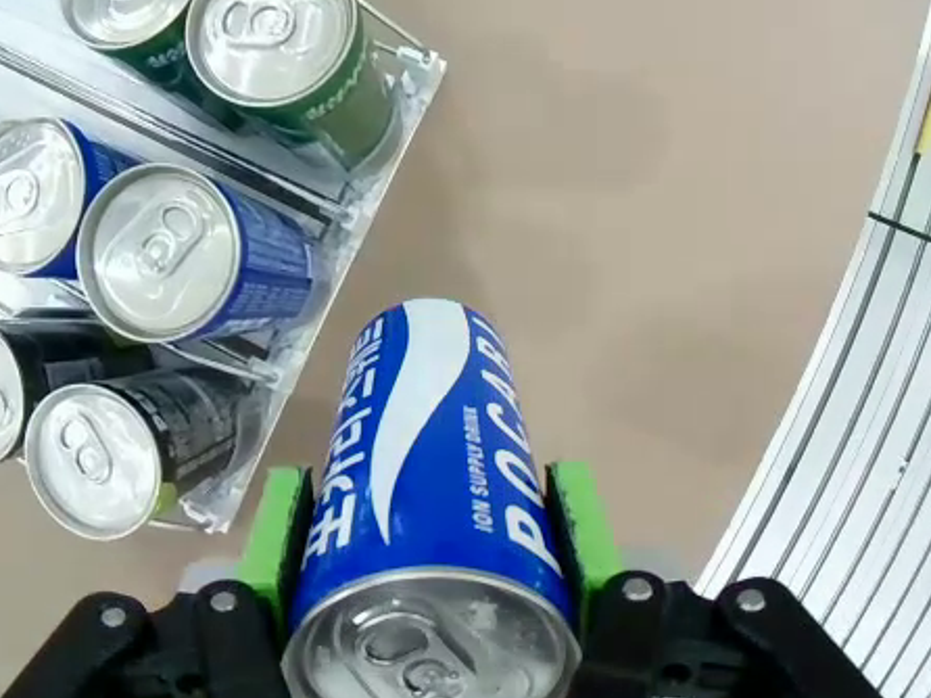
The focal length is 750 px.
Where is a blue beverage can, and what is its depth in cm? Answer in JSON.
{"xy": [433, 611], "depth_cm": 10.3}
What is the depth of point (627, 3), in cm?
34.8
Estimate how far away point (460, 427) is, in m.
0.143
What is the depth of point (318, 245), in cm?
33.6
